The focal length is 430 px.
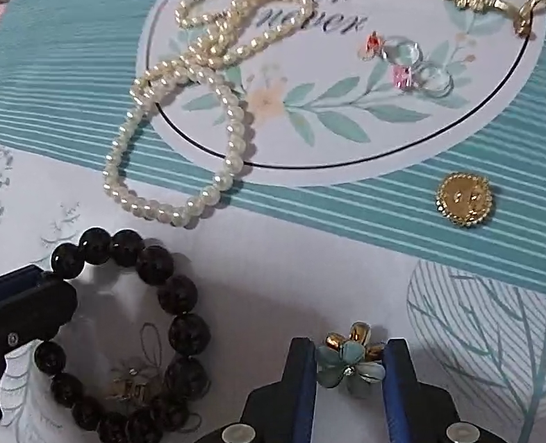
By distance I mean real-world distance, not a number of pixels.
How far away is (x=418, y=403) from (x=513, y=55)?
14.1cm

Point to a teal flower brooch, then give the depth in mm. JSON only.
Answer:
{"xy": [350, 364], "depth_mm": 127}

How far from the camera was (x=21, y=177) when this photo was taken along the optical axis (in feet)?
0.73

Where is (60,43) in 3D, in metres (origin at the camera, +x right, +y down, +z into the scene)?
(-0.151, -0.123, 0.250)

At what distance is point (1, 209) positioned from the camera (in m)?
0.22

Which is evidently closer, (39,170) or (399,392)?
(399,392)

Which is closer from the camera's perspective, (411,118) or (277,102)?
(411,118)

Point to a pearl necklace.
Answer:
(189,135)

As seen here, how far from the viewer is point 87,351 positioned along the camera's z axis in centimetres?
17.2

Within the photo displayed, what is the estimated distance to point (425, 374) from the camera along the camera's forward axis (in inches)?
4.94

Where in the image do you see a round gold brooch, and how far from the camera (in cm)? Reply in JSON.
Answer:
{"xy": [467, 201], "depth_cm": 13.2}

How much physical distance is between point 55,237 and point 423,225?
0.17m

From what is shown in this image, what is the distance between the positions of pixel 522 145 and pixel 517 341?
71 mm

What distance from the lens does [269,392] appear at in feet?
0.31

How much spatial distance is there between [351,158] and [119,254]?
0.328 feet

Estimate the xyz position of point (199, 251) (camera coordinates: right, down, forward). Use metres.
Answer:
(-0.029, 0.011, 0.165)

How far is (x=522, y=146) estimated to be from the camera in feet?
0.44

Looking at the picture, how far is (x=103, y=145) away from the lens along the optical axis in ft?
0.66

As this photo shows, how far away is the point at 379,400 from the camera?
128 mm
